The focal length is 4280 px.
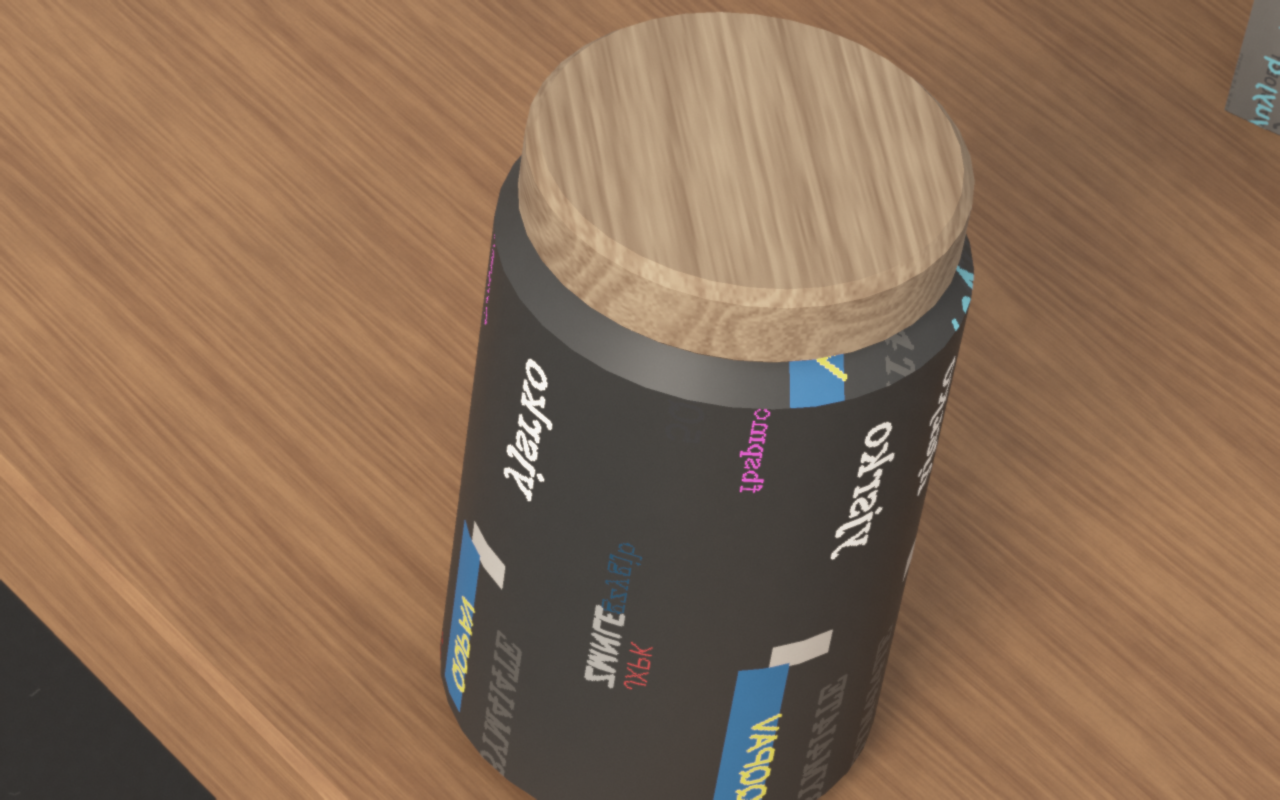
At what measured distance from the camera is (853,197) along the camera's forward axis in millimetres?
658

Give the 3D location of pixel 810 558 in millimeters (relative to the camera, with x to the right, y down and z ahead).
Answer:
(27, 25, 677)

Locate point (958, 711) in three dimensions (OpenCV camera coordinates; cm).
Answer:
(5.6, 5.5, 75.5)

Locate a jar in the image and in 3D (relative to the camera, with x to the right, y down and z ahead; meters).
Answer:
(704,412), at (0.010, 0.002, 0.651)

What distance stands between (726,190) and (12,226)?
8.29 inches

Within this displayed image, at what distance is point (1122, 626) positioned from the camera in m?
0.775

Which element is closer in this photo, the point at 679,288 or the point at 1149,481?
the point at 679,288

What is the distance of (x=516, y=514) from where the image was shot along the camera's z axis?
2.251 ft

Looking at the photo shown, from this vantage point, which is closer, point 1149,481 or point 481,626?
point 481,626

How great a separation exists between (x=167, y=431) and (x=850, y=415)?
0.568ft

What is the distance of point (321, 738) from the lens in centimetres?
73.3

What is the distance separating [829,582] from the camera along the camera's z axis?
68.4cm

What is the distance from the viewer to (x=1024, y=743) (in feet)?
2.465

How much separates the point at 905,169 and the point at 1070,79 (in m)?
0.234

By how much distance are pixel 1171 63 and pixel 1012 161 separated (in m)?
0.052

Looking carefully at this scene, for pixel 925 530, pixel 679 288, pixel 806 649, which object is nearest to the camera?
pixel 679 288

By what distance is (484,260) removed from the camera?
2.716 feet

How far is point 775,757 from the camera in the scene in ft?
2.329
